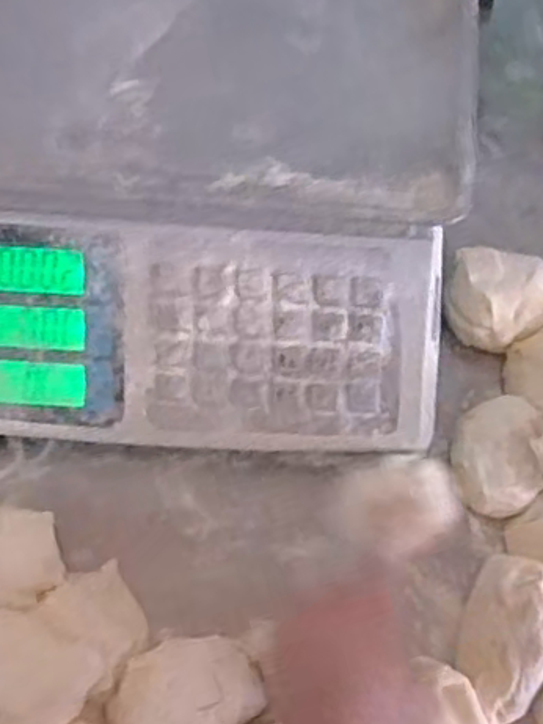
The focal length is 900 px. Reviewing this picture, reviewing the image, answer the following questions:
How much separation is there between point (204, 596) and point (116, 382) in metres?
0.131

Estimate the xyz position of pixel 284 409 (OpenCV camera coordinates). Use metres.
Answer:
(0.008, 0.028, 0.521)

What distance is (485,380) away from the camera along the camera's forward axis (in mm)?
559

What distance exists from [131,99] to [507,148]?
0.826 ft

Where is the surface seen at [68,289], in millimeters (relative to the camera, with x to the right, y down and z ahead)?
(-111, -38, 529)

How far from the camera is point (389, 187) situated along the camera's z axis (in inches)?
19.55

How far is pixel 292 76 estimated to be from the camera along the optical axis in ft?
1.737

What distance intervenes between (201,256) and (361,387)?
11.3 centimetres

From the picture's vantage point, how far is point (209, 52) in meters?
0.543

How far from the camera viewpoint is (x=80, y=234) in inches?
20.58

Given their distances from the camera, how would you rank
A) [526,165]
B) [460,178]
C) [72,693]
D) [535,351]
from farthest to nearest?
[526,165] > [535,351] > [460,178] > [72,693]

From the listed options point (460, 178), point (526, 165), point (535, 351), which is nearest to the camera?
point (460, 178)

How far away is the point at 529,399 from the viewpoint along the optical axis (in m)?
0.533

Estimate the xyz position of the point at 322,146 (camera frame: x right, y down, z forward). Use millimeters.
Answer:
(29, -114, 514)

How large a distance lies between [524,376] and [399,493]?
117mm

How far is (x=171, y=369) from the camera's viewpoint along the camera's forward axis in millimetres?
524

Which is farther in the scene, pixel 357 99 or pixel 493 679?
pixel 357 99

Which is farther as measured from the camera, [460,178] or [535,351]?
[535,351]

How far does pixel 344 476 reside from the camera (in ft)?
1.690

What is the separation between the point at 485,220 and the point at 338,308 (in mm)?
148

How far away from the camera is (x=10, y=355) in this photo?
53.3 cm

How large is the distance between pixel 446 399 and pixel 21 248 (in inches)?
10.32
